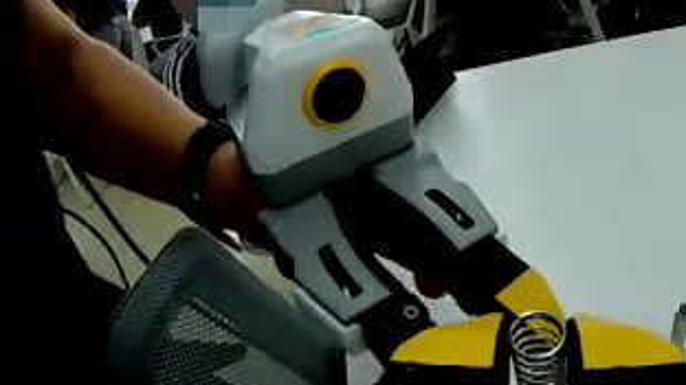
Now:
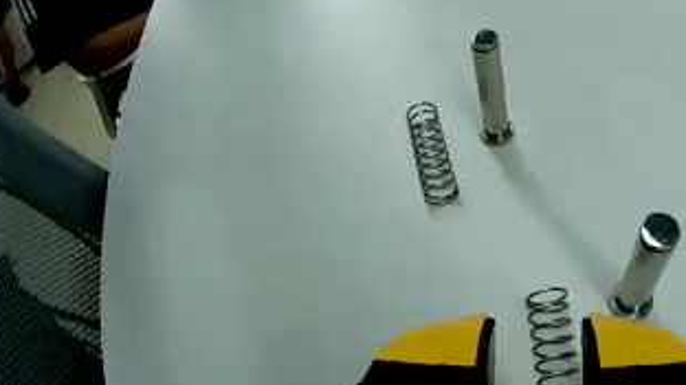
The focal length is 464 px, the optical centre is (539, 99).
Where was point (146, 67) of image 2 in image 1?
hidden
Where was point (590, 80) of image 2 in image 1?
out of view
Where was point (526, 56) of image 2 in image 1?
out of view
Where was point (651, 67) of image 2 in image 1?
out of view
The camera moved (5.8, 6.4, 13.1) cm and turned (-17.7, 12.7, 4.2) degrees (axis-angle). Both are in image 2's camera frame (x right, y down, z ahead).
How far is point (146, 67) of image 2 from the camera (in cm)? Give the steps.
In image 1: hidden, so can't triangulate
Depth by eye ≈ 27.6 cm
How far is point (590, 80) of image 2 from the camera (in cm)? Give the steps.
In image 1: out of view, so can't triangulate
Depth by eye ≈ 24.7 cm
